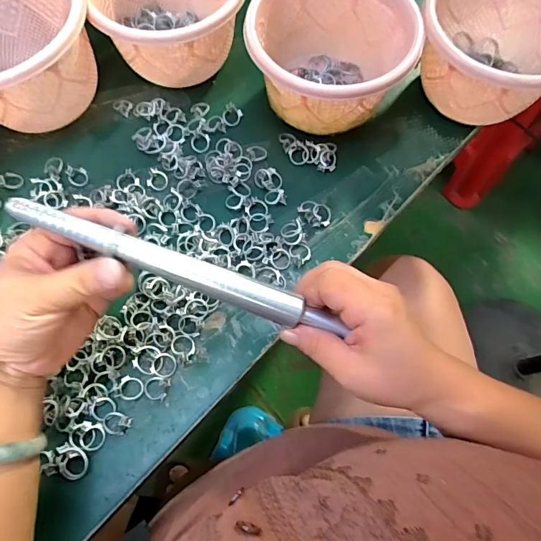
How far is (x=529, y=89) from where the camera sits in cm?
34.9

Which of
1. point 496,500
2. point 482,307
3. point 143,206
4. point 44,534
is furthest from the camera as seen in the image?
point 482,307

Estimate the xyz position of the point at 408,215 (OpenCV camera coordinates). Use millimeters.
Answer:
(431, -173, 1297)

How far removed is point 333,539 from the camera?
0.19m

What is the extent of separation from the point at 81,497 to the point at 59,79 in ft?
1.11

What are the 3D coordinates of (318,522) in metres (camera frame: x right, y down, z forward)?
(0.024, 0.125, 0.203)

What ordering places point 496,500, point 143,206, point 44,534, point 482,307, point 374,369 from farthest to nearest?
point 482,307 > point 143,206 > point 44,534 > point 374,369 > point 496,500

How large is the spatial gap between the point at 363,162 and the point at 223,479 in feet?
1.01

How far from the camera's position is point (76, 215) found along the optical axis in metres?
0.25

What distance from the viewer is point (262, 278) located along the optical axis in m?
0.36

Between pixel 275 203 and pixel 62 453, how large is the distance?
0.885 feet

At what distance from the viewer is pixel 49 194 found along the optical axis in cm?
38.7

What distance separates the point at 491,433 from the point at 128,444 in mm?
258

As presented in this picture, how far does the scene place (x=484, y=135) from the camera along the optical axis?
111.2 centimetres

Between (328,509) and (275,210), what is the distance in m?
0.26

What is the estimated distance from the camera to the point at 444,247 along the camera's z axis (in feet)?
4.03

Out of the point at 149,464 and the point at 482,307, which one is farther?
the point at 482,307

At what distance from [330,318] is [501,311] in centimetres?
101.5

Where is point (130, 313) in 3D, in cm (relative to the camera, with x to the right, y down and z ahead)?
(-11.8, 3.6, 34.6)

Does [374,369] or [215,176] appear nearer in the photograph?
[374,369]

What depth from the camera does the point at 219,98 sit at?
0.43m

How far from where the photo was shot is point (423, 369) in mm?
260
